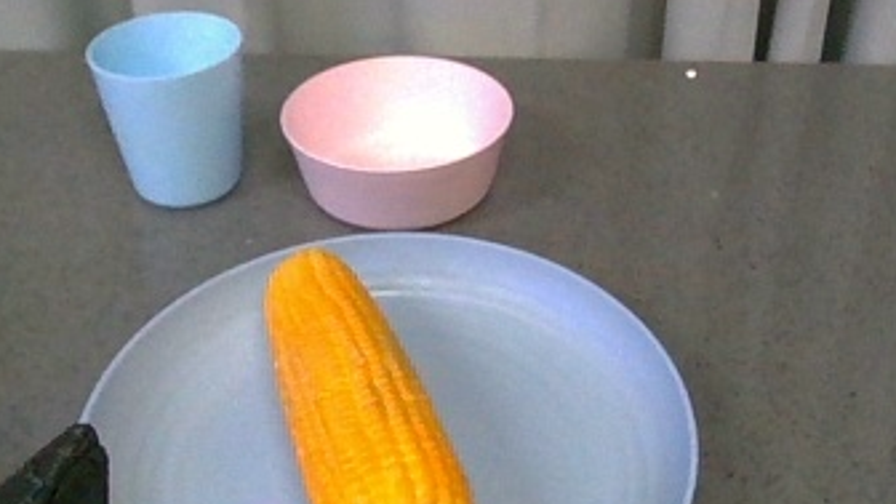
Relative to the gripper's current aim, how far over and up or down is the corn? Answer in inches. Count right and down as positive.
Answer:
[-1.3, 6.9]
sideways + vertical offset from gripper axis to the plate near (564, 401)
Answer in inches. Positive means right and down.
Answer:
[1.4, 8.3]
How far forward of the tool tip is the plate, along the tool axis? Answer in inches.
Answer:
10.1
